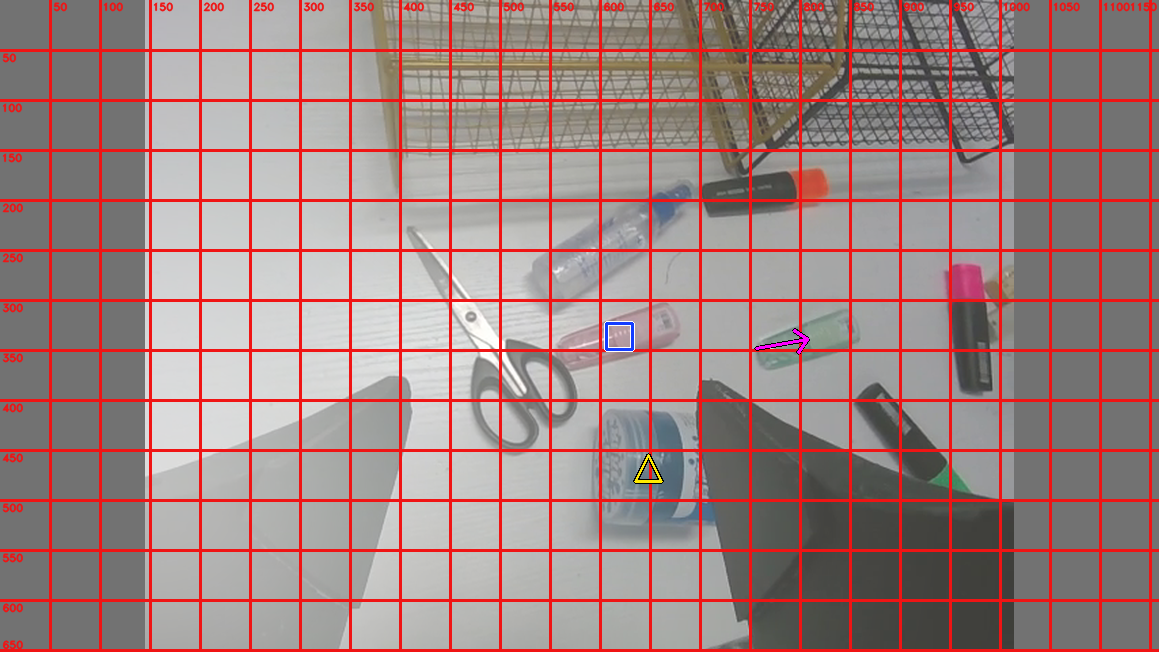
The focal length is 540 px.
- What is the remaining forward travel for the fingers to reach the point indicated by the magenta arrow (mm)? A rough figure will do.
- 157 millimetres.
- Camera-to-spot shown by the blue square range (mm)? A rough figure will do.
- 346 millimetres.
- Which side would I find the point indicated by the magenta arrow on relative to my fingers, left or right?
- Right.
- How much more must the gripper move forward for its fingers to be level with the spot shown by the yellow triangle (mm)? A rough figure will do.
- 38 millimetres.
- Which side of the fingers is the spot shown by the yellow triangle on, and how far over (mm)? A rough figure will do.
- 46 millimetres to the right.
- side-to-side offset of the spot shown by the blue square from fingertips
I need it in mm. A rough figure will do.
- 37 millimetres to the right.
